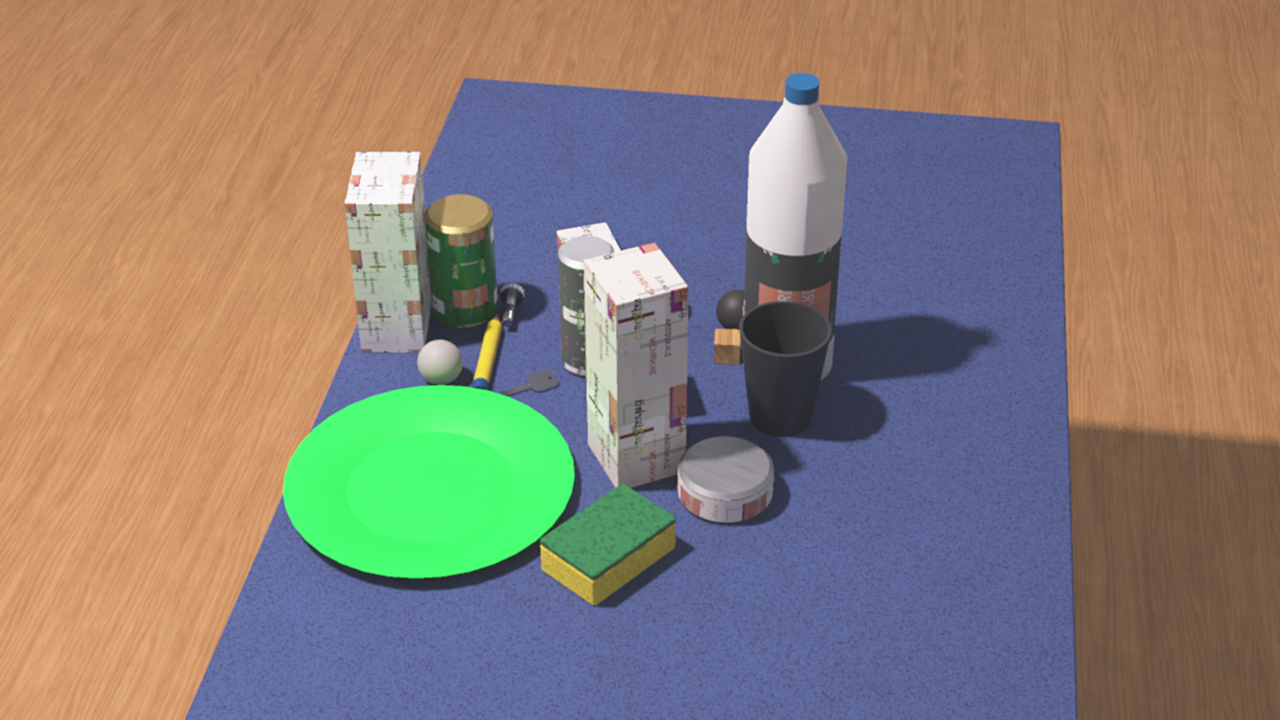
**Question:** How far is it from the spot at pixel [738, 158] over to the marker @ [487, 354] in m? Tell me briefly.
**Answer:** approx 0.46m

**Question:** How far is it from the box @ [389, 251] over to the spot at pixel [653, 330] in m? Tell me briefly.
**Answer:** approx 0.32m

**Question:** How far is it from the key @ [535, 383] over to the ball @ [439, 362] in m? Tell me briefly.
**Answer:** approx 0.10m

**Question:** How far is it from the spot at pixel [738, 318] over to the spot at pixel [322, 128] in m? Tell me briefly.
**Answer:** approx 1.74m

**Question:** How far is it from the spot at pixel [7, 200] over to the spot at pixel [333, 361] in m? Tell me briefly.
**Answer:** approx 0.74m

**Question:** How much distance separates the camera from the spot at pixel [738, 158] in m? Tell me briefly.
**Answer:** Estimated at 2.23m.

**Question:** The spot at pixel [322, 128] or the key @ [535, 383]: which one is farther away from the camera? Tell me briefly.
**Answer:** The farther one is the spot at pixel [322, 128].

